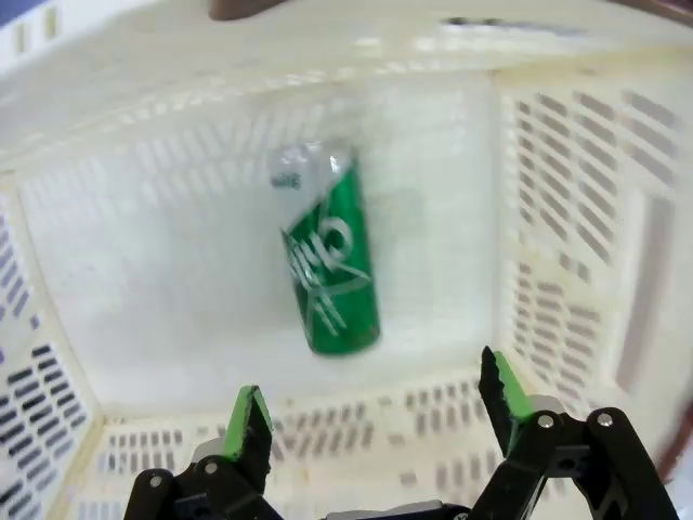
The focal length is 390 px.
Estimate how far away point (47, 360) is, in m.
0.239
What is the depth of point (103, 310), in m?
0.265
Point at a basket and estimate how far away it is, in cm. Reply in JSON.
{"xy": [521, 132], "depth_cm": 22.5}
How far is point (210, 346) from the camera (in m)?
0.285
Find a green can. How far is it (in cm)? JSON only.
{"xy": [316, 184], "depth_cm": 20.4}
